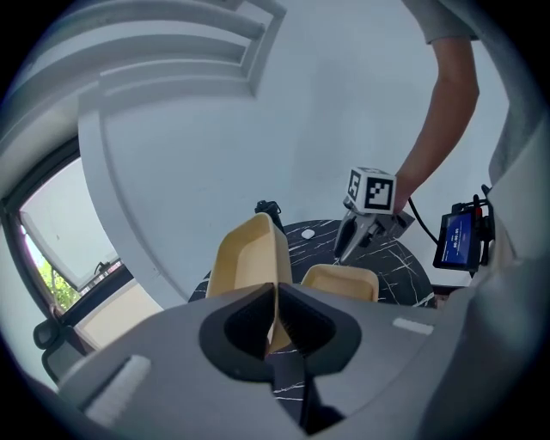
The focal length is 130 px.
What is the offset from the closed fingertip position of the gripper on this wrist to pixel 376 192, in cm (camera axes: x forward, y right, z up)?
(6.8, 15.9, 9.8)

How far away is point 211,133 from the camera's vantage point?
58.5 centimetres

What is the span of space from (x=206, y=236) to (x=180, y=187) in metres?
0.26

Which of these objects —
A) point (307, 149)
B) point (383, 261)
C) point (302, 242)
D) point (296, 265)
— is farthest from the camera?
point (307, 149)

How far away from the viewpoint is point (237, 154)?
69.8 centimetres

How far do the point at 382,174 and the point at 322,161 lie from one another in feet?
2.04

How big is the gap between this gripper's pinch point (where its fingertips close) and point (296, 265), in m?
0.35

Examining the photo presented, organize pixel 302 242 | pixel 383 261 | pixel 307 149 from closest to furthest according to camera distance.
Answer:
pixel 383 261 < pixel 302 242 < pixel 307 149

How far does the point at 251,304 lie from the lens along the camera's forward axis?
0.07 m

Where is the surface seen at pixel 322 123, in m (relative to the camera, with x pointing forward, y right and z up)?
(0.598, 0.265, 0.531)

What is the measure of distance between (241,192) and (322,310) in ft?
2.40

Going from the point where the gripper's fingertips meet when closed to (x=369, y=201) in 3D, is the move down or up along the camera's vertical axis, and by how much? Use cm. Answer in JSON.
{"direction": "up", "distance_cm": 8.2}

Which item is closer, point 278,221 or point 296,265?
point 296,265

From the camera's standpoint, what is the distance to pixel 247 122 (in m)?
0.73

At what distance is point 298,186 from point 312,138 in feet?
1.10

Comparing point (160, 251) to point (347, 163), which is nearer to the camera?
point (160, 251)

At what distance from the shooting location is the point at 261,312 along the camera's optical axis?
0.269 feet

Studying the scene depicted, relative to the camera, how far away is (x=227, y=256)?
19.2 centimetres

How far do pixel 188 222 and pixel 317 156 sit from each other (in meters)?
0.79

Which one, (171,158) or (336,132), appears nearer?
(171,158)

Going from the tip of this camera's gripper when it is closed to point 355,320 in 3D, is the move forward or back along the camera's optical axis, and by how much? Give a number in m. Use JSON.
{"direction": "back", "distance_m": 0.064}

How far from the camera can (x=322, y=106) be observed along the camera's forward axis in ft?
1.78

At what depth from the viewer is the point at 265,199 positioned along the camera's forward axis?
0.85 metres

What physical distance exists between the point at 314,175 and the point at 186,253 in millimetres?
842

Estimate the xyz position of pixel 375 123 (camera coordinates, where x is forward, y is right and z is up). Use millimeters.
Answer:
(431, 473, 449)

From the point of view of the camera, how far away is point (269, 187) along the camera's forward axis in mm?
869

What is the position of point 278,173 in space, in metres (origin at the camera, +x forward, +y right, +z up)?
(0.924, 0.024, 0.339)
